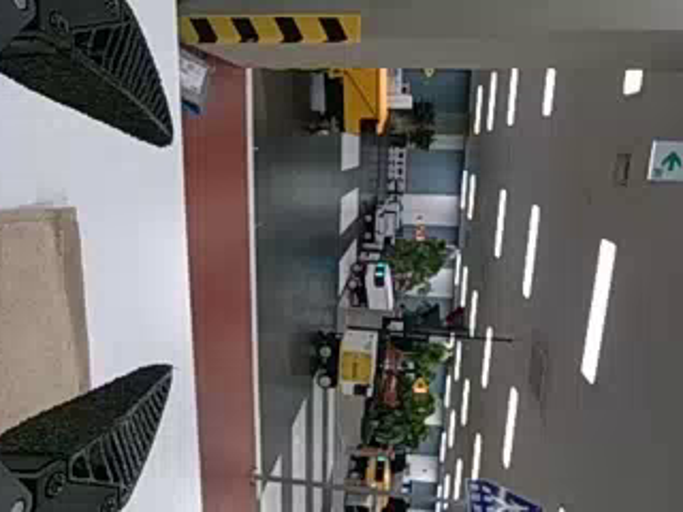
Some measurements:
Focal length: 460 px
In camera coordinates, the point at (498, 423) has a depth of 25 feet.
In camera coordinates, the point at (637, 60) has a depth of 7 feet.
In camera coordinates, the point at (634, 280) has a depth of 11 feet.
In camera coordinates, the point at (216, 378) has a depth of 9 feet.
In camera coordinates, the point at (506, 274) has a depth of 26 feet.
